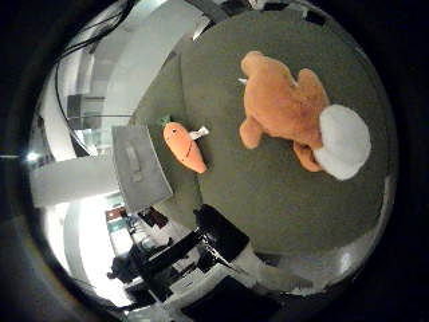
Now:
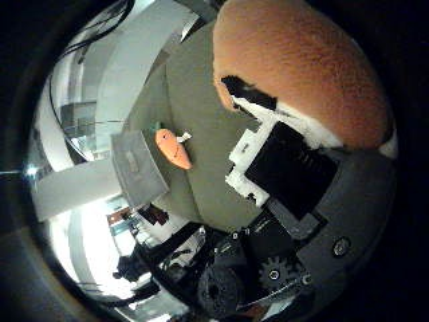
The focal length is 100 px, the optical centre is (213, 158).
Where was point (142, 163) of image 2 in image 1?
[145, 161]
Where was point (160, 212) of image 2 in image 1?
[160, 216]
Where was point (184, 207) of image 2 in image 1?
[188, 215]
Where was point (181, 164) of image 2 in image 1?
[192, 165]
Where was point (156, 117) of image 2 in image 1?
[166, 109]
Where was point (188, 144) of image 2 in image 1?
[203, 142]
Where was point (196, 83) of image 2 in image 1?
[217, 74]
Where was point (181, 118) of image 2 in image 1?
[197, 112]
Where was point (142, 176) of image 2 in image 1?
[143, 176]
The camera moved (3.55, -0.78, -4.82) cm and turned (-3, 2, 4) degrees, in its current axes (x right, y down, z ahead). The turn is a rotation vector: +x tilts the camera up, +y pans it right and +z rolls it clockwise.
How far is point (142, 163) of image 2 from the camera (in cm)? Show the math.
Match in image 1: (145, 161)
Lens distortion: too large to triangulate
Estimated depth ≈ 37.3 cm
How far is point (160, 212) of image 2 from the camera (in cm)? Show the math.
Match in image 1: (160, 216)
Lens distortion: too large to triangulate
Estimated depth ≈ 117.2 cm
